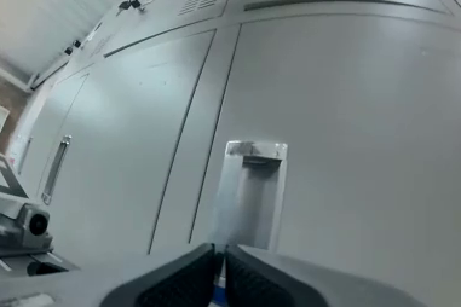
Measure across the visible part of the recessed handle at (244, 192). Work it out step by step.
Physical span ≈ 4.0 cm
Opposite edges: (218, 189), (282, 198)
Span in pixels = √((282 − 218)² + (198 − 189)²) = 65 px
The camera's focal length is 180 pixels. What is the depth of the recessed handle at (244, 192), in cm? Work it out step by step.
Distance from the camera = focal length × physical span ÷ span in pixels = 180 × 4.0 ÷ 65 = 11.1 cm
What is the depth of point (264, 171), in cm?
11.1
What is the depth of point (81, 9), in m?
1.577
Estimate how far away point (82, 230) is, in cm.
15.7
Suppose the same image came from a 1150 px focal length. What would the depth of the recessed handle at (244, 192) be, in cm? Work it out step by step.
Distance from the camera = focal length × physical span ÷ span in pixels = 1150 × 4.0 ÷ 65 = 70.8 cm
